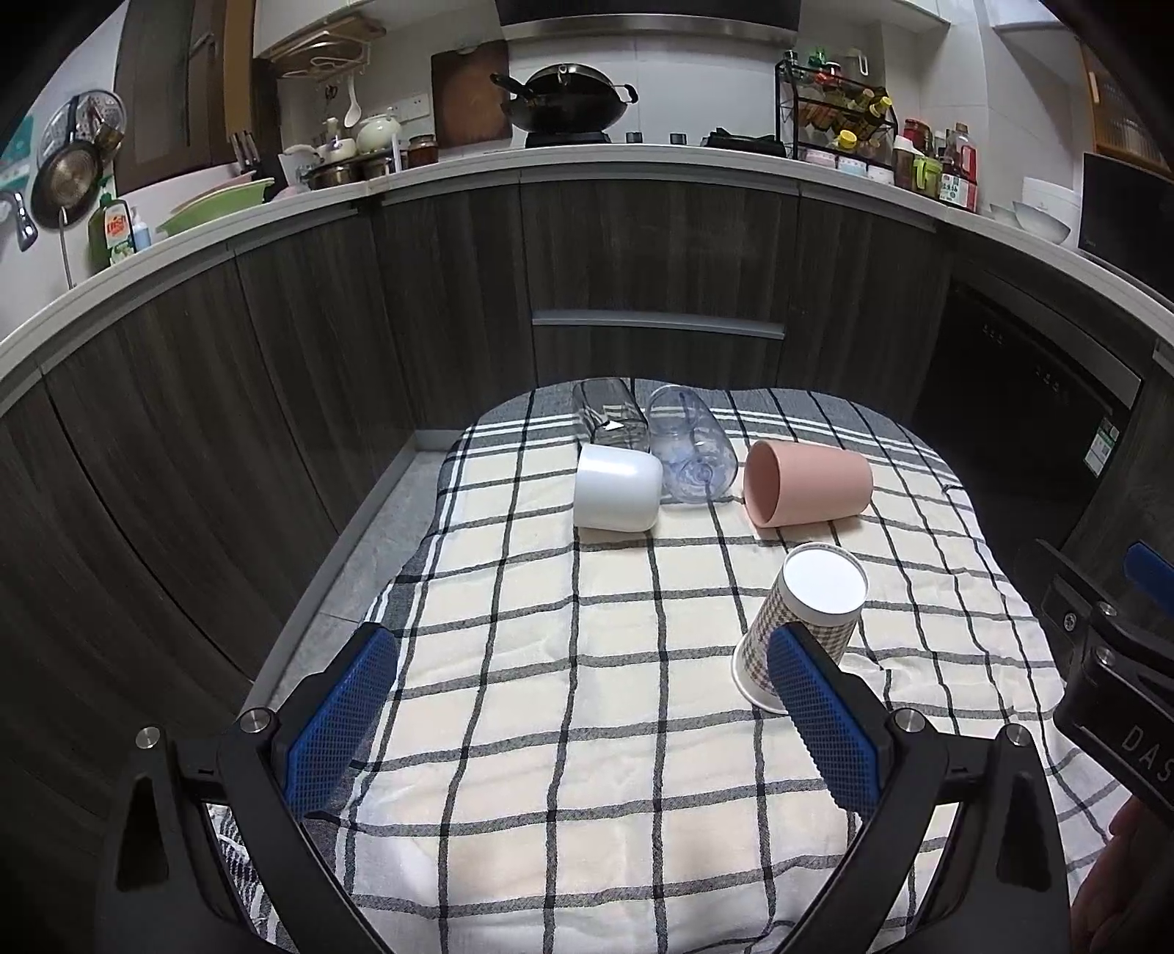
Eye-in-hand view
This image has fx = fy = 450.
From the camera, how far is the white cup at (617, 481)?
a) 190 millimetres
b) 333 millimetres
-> b)
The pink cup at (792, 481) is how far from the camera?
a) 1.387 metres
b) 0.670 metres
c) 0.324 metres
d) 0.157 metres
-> c)
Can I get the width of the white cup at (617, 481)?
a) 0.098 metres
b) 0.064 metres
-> b)
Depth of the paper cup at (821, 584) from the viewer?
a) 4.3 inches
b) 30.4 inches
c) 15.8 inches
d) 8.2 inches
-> d)
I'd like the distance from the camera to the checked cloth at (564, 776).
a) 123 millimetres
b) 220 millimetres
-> b)
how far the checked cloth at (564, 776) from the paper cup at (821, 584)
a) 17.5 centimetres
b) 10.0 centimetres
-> a)
